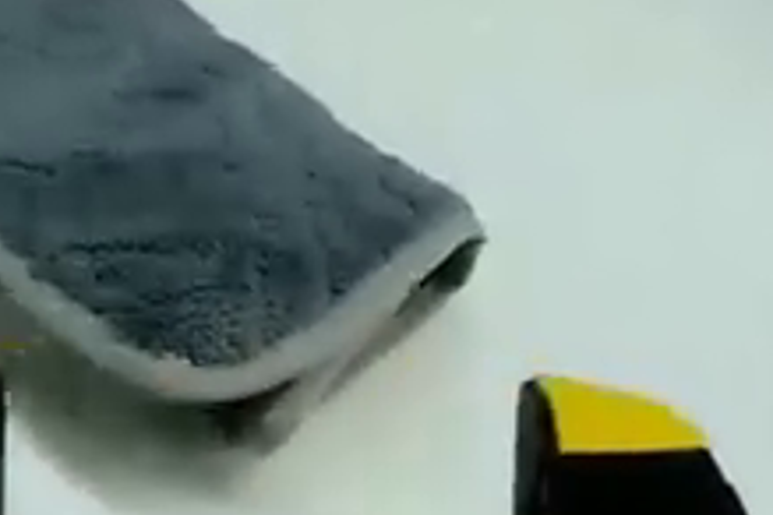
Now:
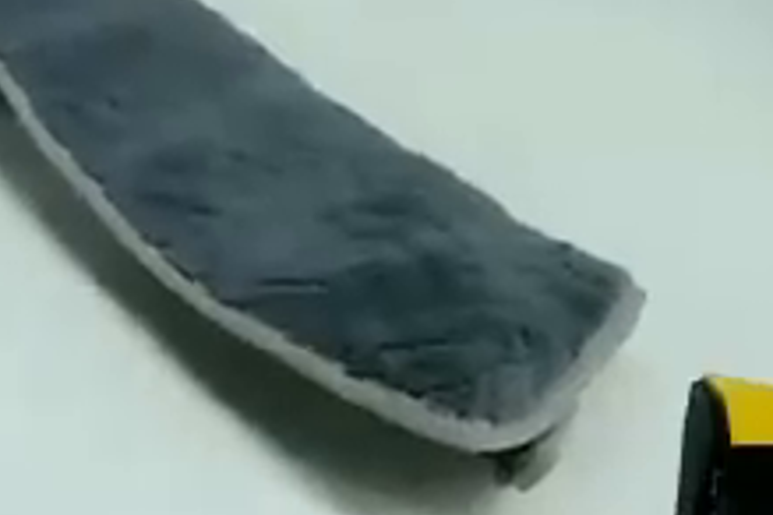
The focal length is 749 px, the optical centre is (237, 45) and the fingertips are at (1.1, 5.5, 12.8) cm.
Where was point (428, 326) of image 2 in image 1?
[144, 229]
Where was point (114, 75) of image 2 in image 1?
out of view
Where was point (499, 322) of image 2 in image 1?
[236, 234]
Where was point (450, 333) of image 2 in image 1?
[160, 240]
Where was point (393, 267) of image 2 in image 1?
[130, 156]
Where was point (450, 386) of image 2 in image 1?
[132, 305]
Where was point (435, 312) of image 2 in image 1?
[163, 214]
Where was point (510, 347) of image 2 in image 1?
[236, 267]
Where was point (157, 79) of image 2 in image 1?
out of view
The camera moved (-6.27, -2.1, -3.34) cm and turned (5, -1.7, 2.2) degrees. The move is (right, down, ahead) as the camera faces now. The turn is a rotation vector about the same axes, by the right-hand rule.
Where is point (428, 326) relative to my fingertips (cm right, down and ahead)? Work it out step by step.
Match in image 1: (144, 229)
Lens distortion: significant, but it mostly cancels in the depth
Corrected for the turn = (144, 229) rotated by (-5, 1.7, -2.2) degrees = (173, 302)
Disparity in x = 173 - 428 = -255 px
Pixels from centre = 173 - 237 = -64 px
Depth = (focal length * move right - pixels from centre * move ahead) / disparity = (749 * (-6.27) - (-64) * (-3.34)) / (-255) = (-4696.23 - 213.76) / (-255) = -4909.99 / (-255) = 19.3 cm
Right of the camera ≈ 5.3 cm
Down from the camera ≈ 7.8 cm
From the fingertips = (right, down, depth) - fingertips = (5.3, 7.8, 19.3) - (1.1, 5.5, 12.8) = (4.2, 2.3, 6.5) cm
If I closed now, would that point be between the fingertips? no
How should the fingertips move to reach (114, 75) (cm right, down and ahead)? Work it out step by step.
Match in image 1: out of view, so can't triangulate
Depth by eye ≈ 28.6 cm
Right of the camera = (x - centre x) * depth / focal length = (114 - 237) * 28.6 / 749 = -4.7 cm
Down from the camera = (y - centre y) * depth / focal length = (75 - 45) * 28.6 / 749 = 1.1 cm
From the fingertips = (right, down, depth) - fingertips = (-4.7, 1.1, 28.6) - (1.1, 5.5, 12.8) = (-5.8, -4.4, 15.8) cm
If I closed now, would that point be between the fingertips? no
